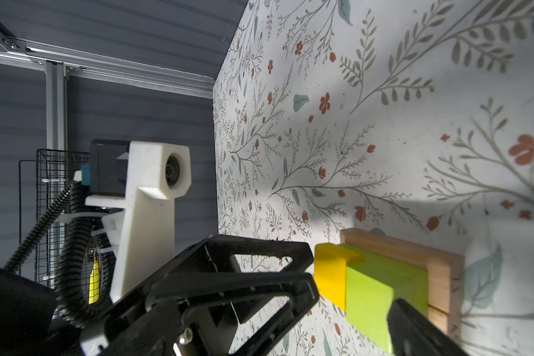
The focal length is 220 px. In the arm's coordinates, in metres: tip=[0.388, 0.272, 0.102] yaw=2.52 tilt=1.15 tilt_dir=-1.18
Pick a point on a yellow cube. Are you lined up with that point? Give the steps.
Yellow cube: at (332, 256)
Where the gripper would land if lowered vertically: (356, 289)
Gap right in the image ≈ -0.020 m
Gap up in the image ≈ 0.012 m
Image right, in the arm's axes = (cos(yaw), sin(yaw)) = (cos(2.52), sin(2.52)) = (-0.813, 0.582)
Image up, in the arm's axes = (-sin(yaw), cos(yaw)) = (-0.582, -0.813)
Move = gap right × image right + gap up × image up = -0.020 × (-0.813, 0.582) + 0.012 × (-0.582, -0.813) = (0.009, -0.021) m
Goal = tip + move = (0.388, 0.272) + (0.009, -0.021) = (0.397, 0.251) m
Length of the move = √(0.009² + (-0.021)²) = 0.023 m
Lined up (within 0.02 m)? 0.023 ≥ 0.02, so no
